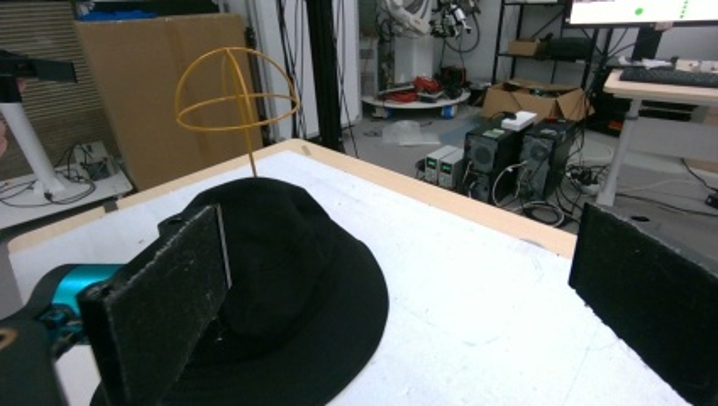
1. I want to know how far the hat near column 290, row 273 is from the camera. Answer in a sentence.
The depth at the hat near column 290, row 273 is 340 millimeters.
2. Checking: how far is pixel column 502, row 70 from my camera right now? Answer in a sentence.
Pixel column 502, row 70 lies at roughly 3378 millimeters from the camera.
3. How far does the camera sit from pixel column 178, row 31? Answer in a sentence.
Relative to the camera, pixel column 178, row 31 sits at a depth of 1813 millimeters.
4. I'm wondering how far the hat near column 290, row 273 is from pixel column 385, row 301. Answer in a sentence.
The 3D distance between pixel column 385, row 301 and the hat near column 290, row 273 comes to 128 millimeters.
